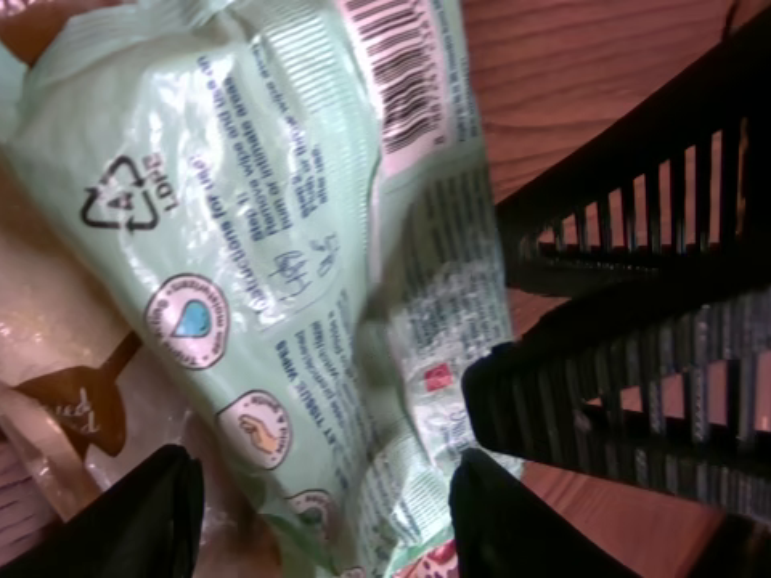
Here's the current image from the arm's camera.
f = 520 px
Q1. Relative to where the hand is now, is the pale green packet left or right?
A1. left

